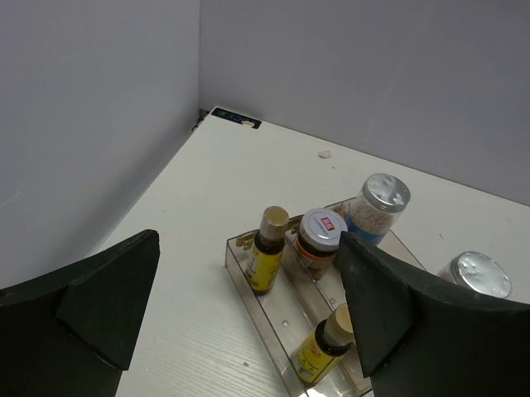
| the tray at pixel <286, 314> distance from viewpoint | 43.8 centimeters |
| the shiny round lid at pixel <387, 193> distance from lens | 40.1 centimeters |
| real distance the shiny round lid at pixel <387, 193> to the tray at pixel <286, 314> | 20.6 centimeters |
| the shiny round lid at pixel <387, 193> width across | 5.5 centimeters |
